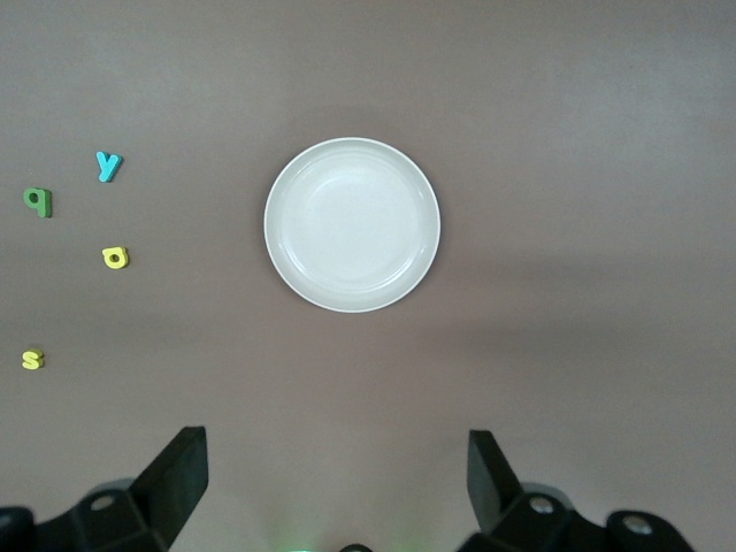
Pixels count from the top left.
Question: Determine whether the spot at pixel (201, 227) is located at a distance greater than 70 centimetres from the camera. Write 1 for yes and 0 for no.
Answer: 0

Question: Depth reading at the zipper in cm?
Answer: I can't spot any zipper.

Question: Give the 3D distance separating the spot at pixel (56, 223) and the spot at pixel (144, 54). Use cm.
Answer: 22.1 centimetres

